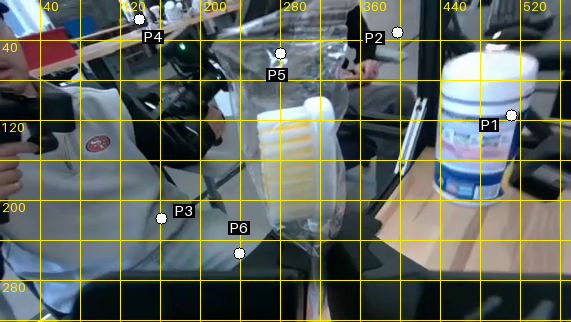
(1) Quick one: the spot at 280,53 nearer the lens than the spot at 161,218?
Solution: yes
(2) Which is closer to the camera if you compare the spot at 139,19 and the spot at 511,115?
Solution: Looks like the spot at 511,115.
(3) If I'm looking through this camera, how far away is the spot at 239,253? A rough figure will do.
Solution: It's 78 cm away.
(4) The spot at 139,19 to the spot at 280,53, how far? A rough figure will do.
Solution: roughly 327 cm
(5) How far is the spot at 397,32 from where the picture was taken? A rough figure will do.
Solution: It's 374 cm away.
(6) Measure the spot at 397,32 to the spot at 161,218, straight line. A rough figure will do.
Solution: Roughly 392 cm.
